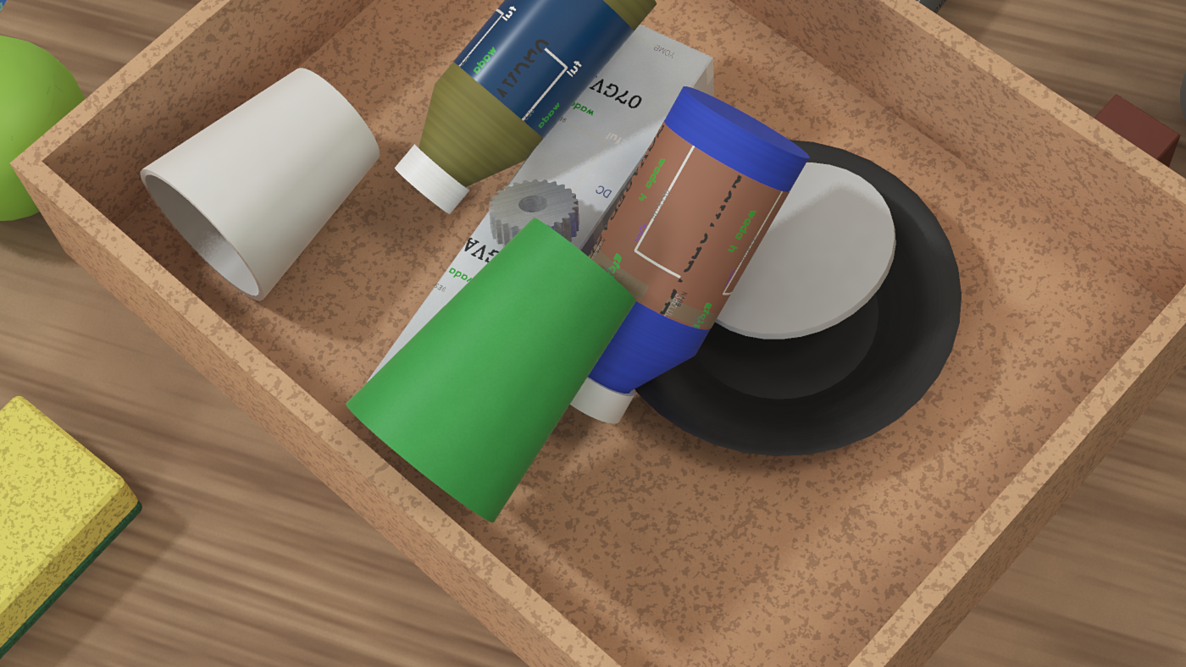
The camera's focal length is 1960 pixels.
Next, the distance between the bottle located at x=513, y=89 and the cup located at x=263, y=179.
approximately 4.3 inches

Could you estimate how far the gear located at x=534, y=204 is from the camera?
approximately 31.5 inches

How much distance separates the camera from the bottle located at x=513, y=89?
approximately 31.4 inches

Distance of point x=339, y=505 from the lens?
approximately 31.8 inches

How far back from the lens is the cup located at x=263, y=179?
approximately 31.5 inches

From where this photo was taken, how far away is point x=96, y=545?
approximately 31.4 inches

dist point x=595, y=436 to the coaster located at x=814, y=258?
approximately 4.6 inches

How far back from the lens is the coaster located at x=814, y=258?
approximately 31.7 inches

